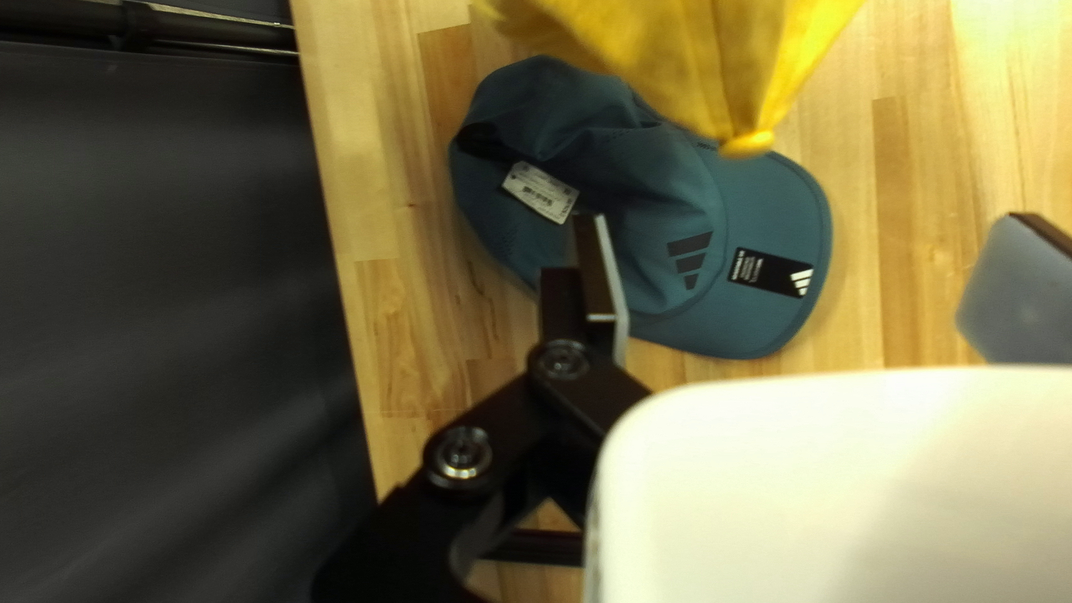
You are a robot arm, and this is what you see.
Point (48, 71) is 18.2 centimetres above the work surface.
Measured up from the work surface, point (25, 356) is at 21.9 centimetres.
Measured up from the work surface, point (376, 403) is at 0.0 centimetres.
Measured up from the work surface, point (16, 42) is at 20.2 centimetres.
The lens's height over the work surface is 49.9 centimetres.
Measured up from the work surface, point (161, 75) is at 9.9 centimetres.
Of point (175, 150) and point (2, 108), point (175, 150) is lower.
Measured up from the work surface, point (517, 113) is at 4.8 centimetres.
